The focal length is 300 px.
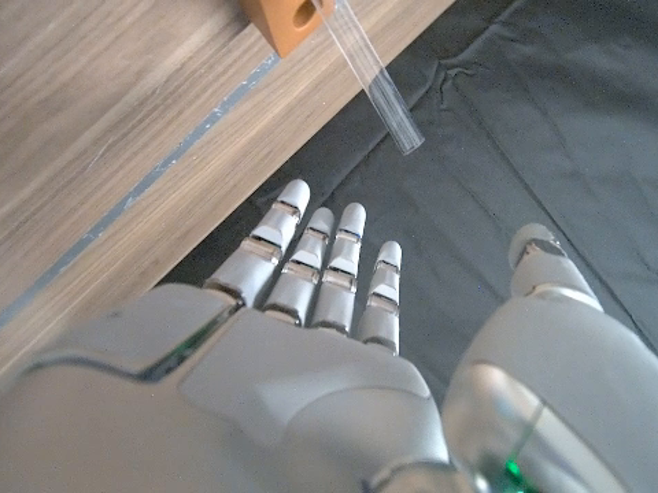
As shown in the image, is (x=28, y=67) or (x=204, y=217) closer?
(x=28, y=67)

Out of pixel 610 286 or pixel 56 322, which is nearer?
pixel 56 322

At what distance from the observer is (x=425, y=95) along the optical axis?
543 millimetres

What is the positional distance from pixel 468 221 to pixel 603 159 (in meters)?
0.29

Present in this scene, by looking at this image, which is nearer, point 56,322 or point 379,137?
point 56,322

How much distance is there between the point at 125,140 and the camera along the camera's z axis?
249 mm

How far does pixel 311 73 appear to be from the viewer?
1.214 ft

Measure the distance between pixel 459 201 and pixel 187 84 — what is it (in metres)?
0.47

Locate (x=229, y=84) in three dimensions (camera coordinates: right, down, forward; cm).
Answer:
(-8.3, -12.9, 28.1)

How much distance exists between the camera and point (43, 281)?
0.32 meters

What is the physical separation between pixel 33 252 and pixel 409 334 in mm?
525

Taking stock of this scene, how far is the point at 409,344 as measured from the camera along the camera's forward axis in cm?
58.7

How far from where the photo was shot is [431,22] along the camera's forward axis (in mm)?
528

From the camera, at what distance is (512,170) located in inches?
21.47

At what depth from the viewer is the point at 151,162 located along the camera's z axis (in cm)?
29.3

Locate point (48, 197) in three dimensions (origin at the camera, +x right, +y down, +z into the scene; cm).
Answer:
(-19.3, -3.1, 24.3)

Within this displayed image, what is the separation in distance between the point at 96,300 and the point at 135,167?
25.4 cm
